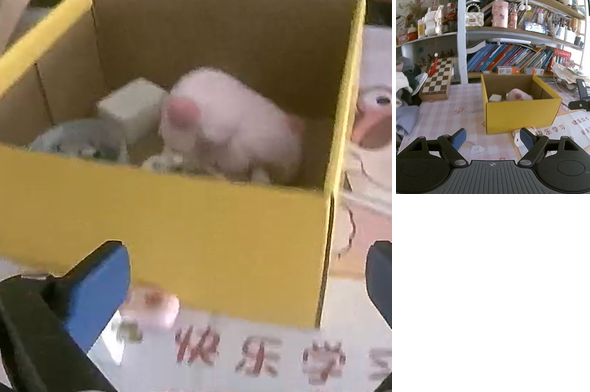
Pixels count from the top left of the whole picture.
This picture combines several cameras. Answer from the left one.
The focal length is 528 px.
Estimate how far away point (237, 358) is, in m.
0.285
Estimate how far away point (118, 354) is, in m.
0.288
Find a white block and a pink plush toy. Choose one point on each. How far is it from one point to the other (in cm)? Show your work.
White block: at (133, 103), depth ≈ 43.5 cm
Pink plush toy: at (235, 125), depth ≈ 35.4 cm
Gap across the image ≈ 8.9 cm
Depth gap = 43.5 − 35.4 = 8.1 cm
Distance = √(gap across the image² + depth gap²) = √(8.9² + 8.1²) = 12.0 cm
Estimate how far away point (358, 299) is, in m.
0.312
